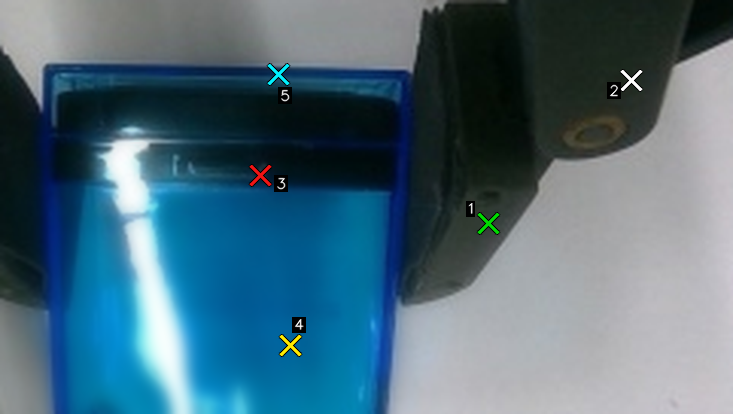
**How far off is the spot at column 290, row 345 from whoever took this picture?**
8.8 cm.

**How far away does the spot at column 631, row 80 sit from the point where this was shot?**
Roughly 6.6 cm.

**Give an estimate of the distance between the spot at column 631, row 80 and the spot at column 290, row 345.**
roughly 5.1 cm

